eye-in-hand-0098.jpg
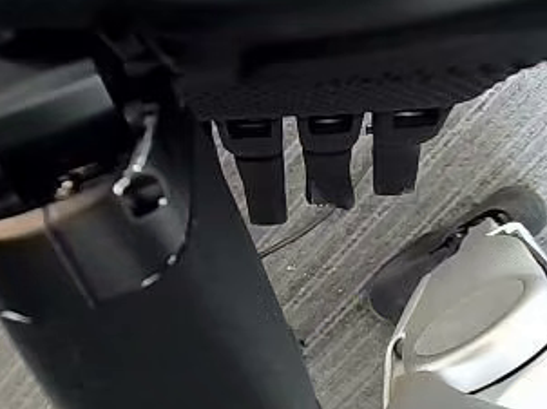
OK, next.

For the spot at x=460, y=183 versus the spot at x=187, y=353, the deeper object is the spot at x=460, y=183.
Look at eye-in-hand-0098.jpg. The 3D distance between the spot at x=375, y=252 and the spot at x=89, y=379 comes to 57.1 centimeters.
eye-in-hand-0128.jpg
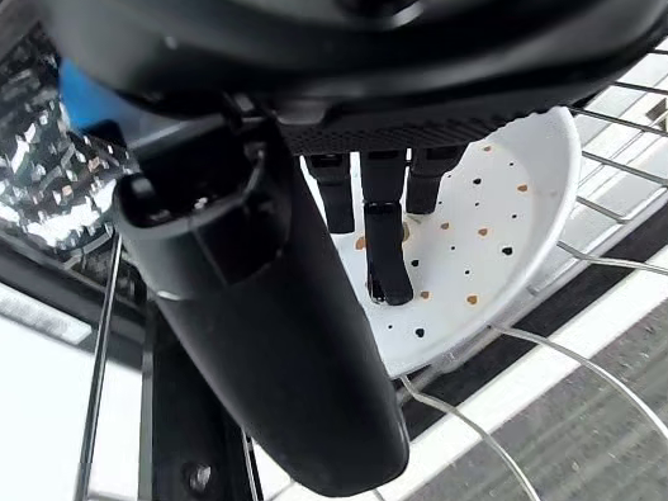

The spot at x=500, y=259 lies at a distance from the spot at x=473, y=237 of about 2.1 centimeters.
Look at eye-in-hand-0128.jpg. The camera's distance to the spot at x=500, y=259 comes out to 17.0 centimeters.
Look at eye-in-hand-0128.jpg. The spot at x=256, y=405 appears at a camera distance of 7.7 centimeters.
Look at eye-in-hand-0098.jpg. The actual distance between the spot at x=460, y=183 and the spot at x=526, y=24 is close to 56.3 centimeters.
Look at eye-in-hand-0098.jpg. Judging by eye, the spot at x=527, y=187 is 58.5 centimeters from the camera.
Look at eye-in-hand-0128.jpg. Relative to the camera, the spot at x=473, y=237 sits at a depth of 18.7 centimeters.
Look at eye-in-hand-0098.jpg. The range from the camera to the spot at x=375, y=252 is 62.3 centimeters.
